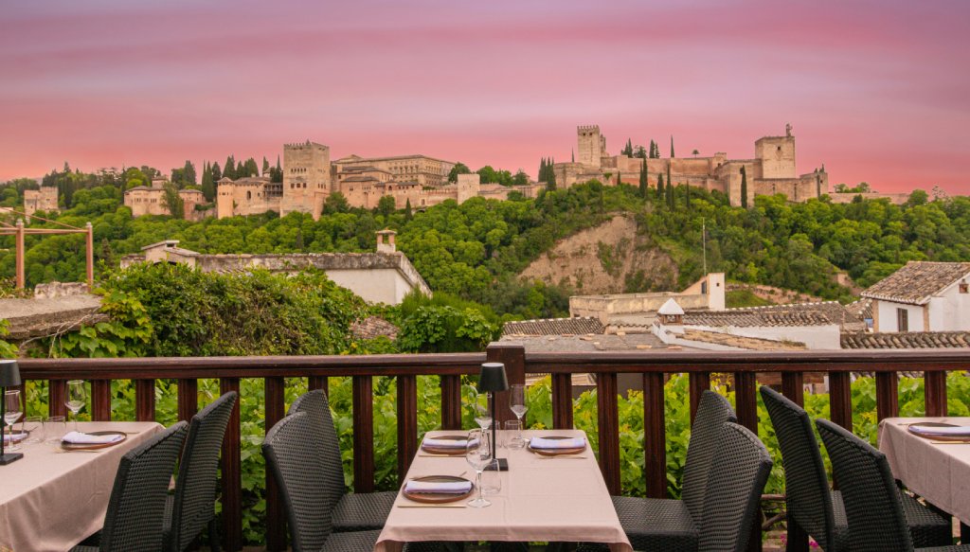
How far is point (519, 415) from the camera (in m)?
2.39
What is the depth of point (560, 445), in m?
2.33
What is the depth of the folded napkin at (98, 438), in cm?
241.2
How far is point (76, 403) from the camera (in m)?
2.59
